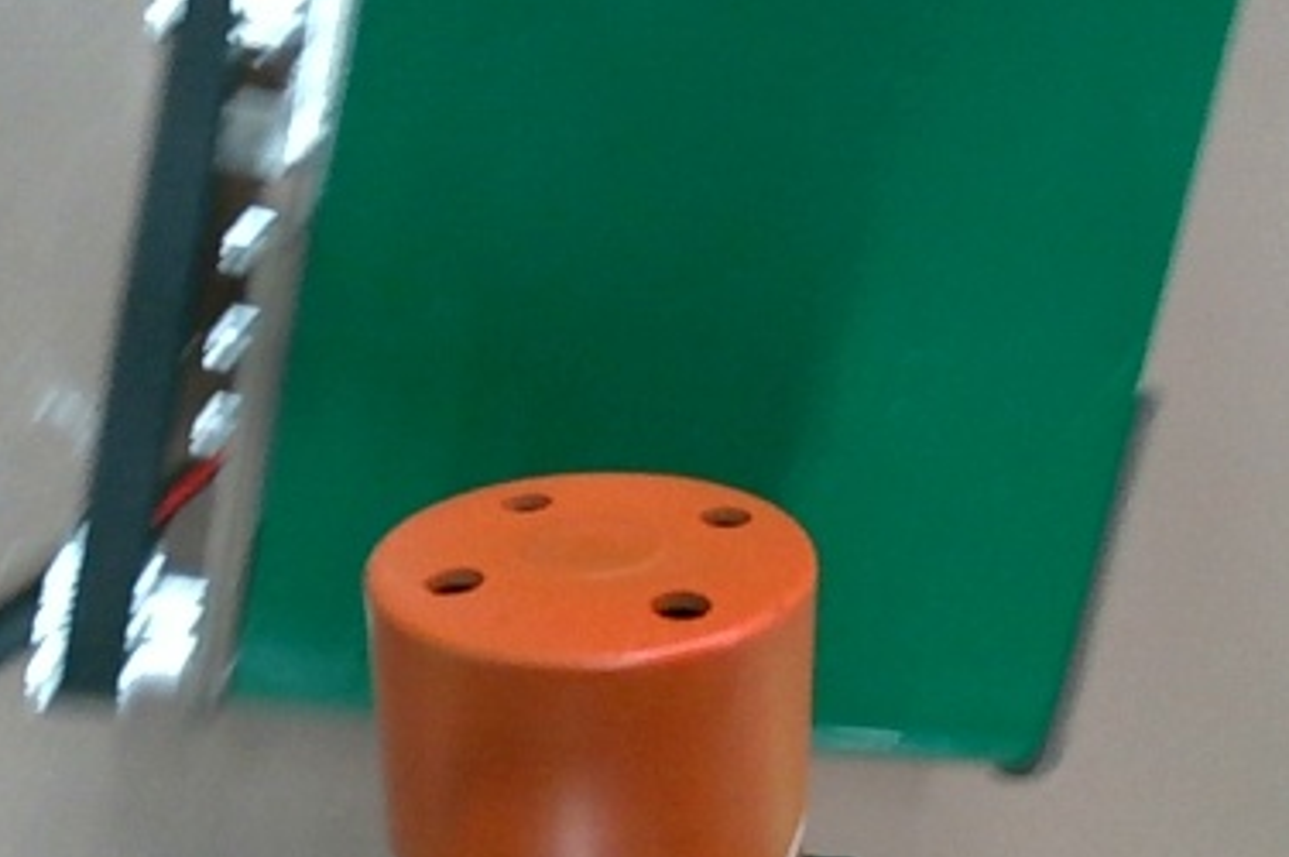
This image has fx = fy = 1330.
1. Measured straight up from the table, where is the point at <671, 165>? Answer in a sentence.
It's 7.0 centimetres up.
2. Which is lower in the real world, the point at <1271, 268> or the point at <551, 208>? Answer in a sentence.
It's the point at <1271, 268>.
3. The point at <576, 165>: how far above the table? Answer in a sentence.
Its height is 6.9 centimetres.
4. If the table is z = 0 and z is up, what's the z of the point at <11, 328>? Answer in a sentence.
It's 0.0 centimetres up.
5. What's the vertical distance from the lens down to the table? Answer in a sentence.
The camera is at 27.5 centimetres.
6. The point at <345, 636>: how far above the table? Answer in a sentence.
Its height is 6.6 centimetres.
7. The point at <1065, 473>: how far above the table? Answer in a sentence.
Its height is 7.1 centimetres.
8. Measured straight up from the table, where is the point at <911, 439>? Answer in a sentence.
Its height is 7.0 centimetres.
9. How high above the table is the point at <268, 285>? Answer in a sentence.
Its height is 6.7 centimetres.
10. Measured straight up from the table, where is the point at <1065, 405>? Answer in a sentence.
It's 7.1 centimetres up.
